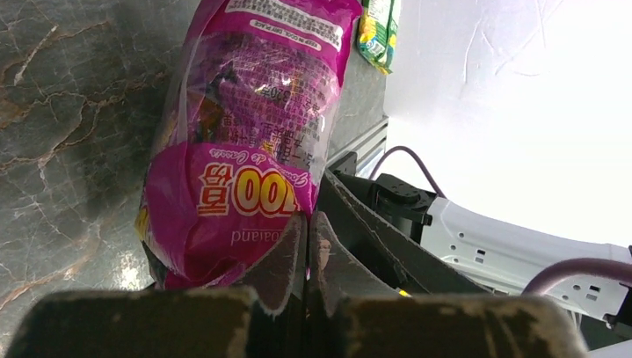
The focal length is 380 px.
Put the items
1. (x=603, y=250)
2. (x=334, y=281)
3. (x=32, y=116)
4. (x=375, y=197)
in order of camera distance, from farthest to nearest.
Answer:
(x=375, y=197), (x=603, y=250), (x=32, y=116), (x=334, y=281)

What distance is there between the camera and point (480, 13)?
641 millimetres

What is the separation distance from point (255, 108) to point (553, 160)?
0.688 m

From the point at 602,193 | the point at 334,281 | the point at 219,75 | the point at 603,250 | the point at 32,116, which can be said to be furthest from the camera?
the point at 602,193

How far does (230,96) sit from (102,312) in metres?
0.124

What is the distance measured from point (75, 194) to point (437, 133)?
662 millimetres

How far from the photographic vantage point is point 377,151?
0.749m

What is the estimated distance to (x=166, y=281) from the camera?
0.511ft

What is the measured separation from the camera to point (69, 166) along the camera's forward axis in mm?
194

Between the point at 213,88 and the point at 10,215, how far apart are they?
0.386 ft

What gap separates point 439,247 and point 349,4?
0.326 m

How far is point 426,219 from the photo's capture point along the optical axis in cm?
43.5

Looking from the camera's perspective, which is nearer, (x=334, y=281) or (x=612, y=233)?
(x=334, y=281)

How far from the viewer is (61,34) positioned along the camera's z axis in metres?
0.176

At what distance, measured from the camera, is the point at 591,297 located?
14.32 inches

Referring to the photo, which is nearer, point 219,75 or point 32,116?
point 219,75

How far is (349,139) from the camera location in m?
0.591

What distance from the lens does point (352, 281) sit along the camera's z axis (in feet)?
0.266

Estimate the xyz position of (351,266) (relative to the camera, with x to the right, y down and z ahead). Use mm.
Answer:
(8, 21, 91)

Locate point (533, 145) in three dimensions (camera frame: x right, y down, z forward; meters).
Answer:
(0.390, -0.060, 0.678)

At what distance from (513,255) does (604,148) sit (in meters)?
0.391

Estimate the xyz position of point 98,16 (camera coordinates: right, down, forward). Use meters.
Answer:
(-0.112, -0.083, 0.191)

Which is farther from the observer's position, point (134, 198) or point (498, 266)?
point (498, 266)
